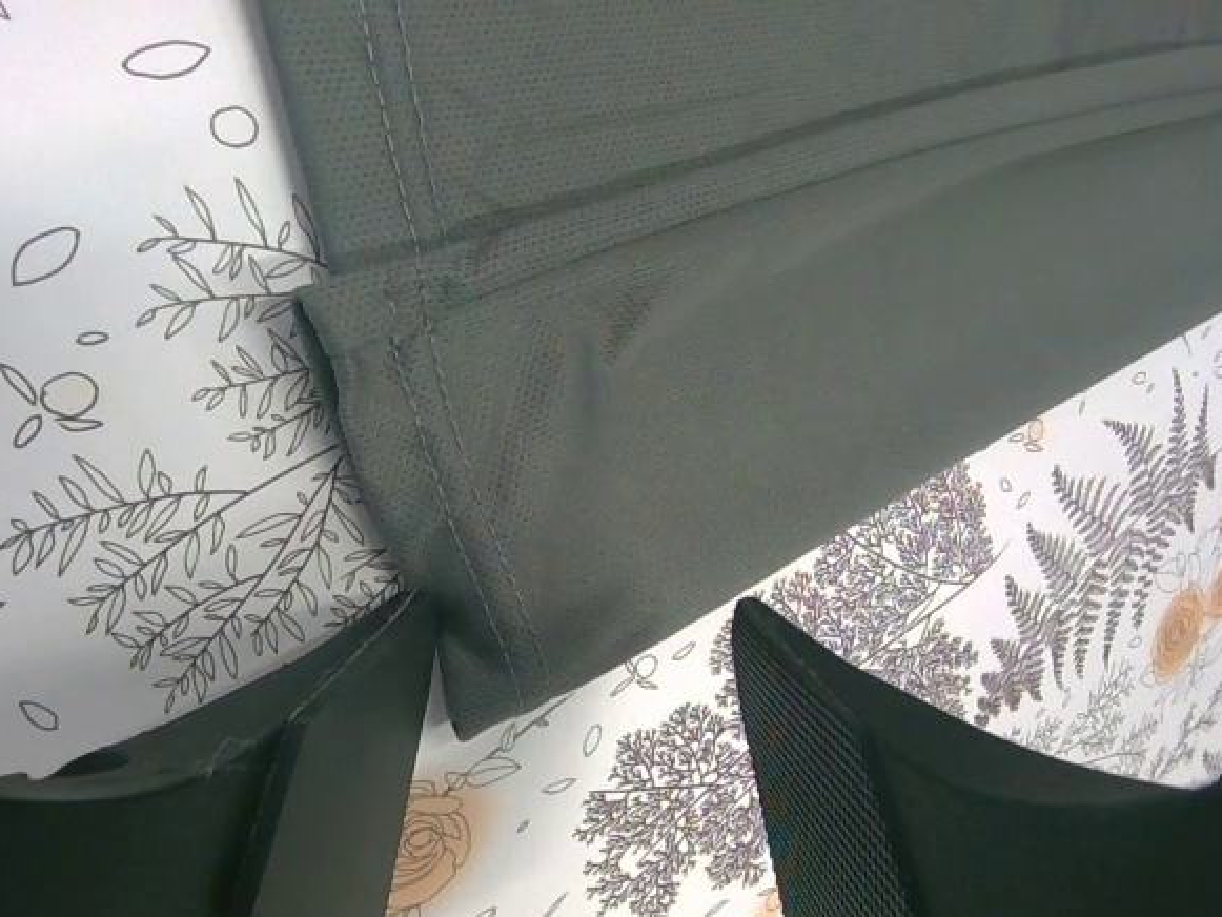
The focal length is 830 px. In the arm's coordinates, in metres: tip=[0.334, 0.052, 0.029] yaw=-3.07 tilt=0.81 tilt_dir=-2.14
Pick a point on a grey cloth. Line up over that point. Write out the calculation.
Grey cloth: pixel (695, 274)
Going straight down, the gripper lands at: (545, 594)
Error right in the image ≈ 0.036 m
Error up in the image ≈ 0.060 m
Image right, in the arm's axes = (cos(yaw), sin(yaw)) = (cos(-3.07), sin(-3.07)) = (-0.997, -0.072)
Image up, in the arm's axes = (-sin(yaw), cos(yaw)) = (0.072, -0.997)
Move = error right · image right + error up · image up = 0.036 · (-0.997, -0.072) + 0.060 · (0.072, -0.997) = (-0.032, -0.062) m
New position = tip + move = (0.334, 0.052) + (-0.032, -0.062) = (0.302, -0.010) m
Length of the move = √((-0.032)² + (-0.062)²) = 0.070 m
Lined up already (within 0.02 m)? 0.070 ≥ 0.02, so no
